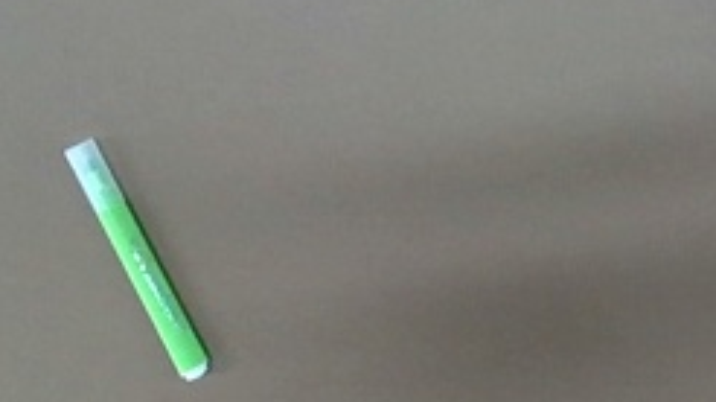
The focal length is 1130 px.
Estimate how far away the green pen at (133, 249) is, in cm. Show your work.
Physical span ≈ 13.1 cm
Edge pixels: (79, 146), (200, 375)
Apparent span = sqrt((200 - 79)^2 + (375 - 146)^2) = 259 px
Distance from the camera = focal length * physical span / apparent span = 1130 * 13.1 / 259 = 57.2 cm
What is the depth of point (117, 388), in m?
0.582
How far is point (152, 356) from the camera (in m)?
0.578
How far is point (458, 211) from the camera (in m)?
0.554
